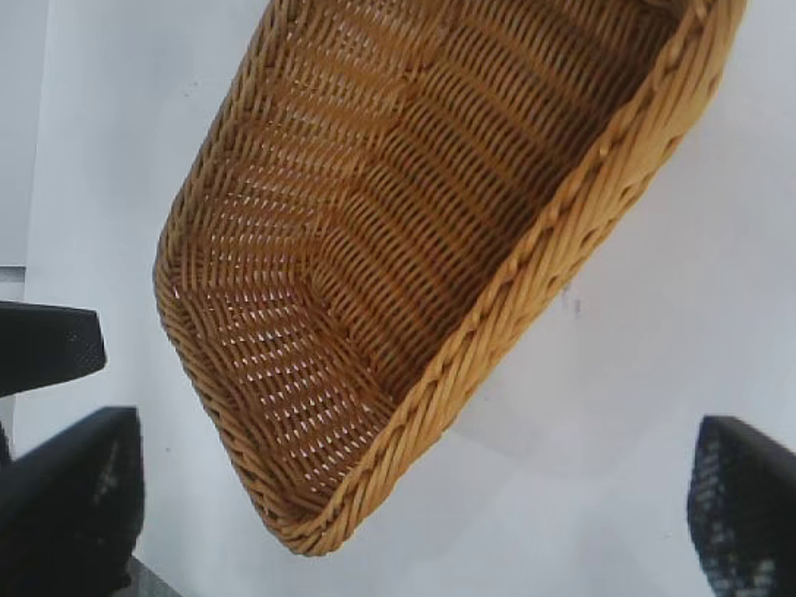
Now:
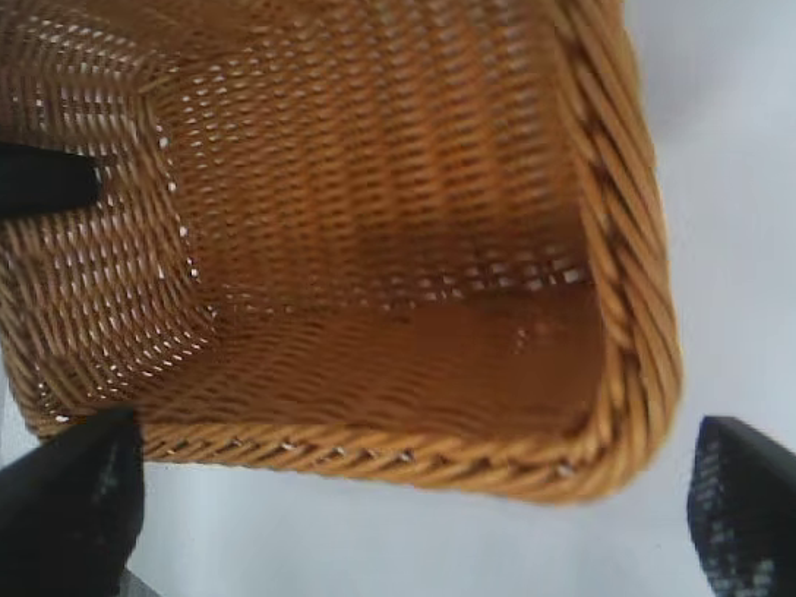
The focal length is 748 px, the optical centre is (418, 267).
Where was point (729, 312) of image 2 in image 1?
[740, 302]
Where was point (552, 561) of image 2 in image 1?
[562, 550]
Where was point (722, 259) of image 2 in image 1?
[733, 249]
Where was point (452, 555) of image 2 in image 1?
[463, 544]
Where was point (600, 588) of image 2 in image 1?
[611, 578]
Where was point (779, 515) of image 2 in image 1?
on the gripper
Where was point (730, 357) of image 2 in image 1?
[741, 347]
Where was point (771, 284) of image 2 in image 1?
[783, 273]
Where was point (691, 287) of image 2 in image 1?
[702, 277]
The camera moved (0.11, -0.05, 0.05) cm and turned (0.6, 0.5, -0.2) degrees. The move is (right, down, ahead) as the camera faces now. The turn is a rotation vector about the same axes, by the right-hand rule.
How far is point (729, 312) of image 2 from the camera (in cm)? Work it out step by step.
Same point in image 1: (740, 302)
Lens distortion: small
Without the rotation = (740, 302) rotated by (-0.6, -0.5, 0.2) degrees = (732, 311)
Shift in x = 732 - 729 = 3 px, too small to triangulate
Depth by eye: about 27.5 cm
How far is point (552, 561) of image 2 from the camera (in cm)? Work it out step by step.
Same point in image 1: (562, 550)
Lens distortion: small
Without the rotation = (562, 550) rotated by (-0.6, -0.5, 0.2) degrees = (555, 559)
Shift in x = 555 - 552 = 3 px, too small to triangulate
Depth by eye: about 31.9 cm
